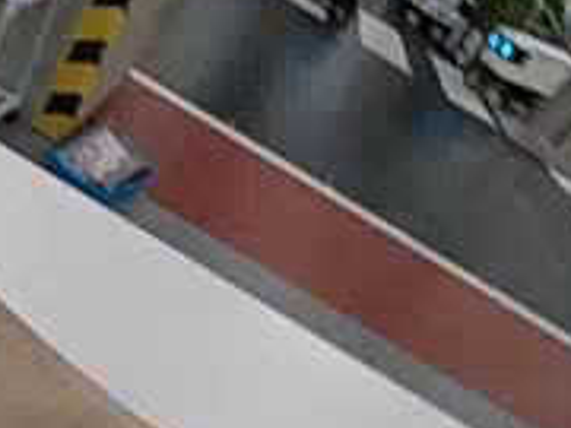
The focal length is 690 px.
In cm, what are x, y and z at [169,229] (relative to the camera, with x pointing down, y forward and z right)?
(4.9, 209.2, -36.0)

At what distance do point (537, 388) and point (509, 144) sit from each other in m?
4.011

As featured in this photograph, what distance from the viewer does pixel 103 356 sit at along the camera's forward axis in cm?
34.0

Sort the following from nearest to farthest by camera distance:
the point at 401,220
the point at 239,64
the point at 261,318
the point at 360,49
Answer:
the point at 261,318, the point at 401,220, the point at 239,64, the point at 360,49

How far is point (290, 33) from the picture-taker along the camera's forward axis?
5263 mm

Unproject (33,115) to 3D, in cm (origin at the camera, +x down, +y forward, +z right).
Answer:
(-30.9, 206.2, -78.7)

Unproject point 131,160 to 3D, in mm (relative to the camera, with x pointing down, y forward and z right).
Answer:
(-162, 2026, -464)

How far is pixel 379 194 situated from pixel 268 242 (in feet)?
3.810

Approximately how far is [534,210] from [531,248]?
851 millimetres

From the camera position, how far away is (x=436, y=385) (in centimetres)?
224.8

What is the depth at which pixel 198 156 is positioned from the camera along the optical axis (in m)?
2.626

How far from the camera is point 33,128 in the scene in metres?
2.074

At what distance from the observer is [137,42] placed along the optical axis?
99.94 inches

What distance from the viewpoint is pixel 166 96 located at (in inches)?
115.69

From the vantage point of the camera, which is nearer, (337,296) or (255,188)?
(337,296)

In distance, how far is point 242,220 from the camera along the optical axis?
7.936 feet

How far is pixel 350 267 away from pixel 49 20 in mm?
1364

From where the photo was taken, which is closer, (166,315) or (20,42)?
(166,315)

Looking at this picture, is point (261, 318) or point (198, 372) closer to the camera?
point (198, 372)

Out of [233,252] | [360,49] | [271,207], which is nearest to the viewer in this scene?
[233,252]

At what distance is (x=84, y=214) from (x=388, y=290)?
7.439 ft

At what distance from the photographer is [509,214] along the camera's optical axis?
444.3 cm

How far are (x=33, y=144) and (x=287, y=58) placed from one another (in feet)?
9.279
